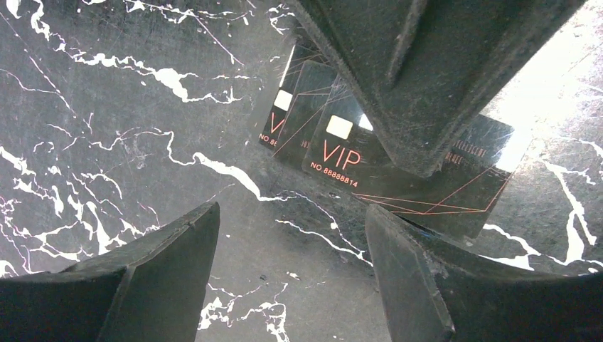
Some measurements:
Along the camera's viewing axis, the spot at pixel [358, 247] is 15.6 cm out.
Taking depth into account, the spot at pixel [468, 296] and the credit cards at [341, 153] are 9.9 cm apart.
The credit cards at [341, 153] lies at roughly 15.3 cm from the camera.
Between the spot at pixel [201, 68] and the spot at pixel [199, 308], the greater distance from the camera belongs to the spot at pixel [201, 68].
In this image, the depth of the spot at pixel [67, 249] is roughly 23.0 cm.
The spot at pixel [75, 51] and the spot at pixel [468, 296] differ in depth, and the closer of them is the spot at pixel [468, 296].
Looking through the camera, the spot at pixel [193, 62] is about 17.9 cm away.
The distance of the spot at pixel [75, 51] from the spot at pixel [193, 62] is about 9.9 cm.
